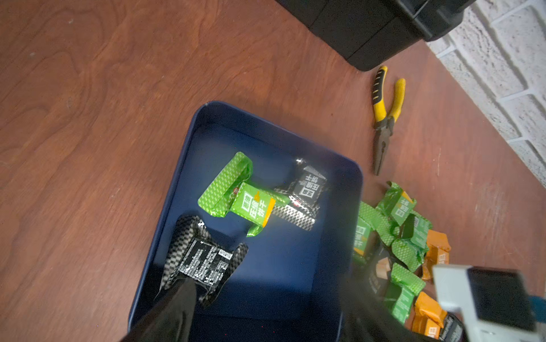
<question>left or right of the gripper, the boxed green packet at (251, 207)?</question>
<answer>left</answer>
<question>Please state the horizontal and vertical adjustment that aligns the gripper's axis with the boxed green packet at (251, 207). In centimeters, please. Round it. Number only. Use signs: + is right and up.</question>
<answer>-2, -3</answer>
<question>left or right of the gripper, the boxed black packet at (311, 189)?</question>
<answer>right</answer>
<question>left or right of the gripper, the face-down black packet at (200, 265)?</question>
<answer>left</answer>
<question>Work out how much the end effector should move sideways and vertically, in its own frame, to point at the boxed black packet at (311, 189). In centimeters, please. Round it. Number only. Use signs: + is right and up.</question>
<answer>5, -3</answer>
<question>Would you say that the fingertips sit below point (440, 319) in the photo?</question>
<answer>no</answer>
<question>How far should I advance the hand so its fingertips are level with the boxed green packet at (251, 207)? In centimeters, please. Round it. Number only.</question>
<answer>10</answer>
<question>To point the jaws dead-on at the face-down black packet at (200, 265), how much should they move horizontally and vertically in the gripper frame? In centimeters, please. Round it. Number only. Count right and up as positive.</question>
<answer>-7, -7</answer>
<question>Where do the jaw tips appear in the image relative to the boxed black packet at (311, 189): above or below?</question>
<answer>below</answer>
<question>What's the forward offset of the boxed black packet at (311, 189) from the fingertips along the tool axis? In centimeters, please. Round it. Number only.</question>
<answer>13</answer>
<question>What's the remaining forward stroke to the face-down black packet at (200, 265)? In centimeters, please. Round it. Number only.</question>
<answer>6</answer>
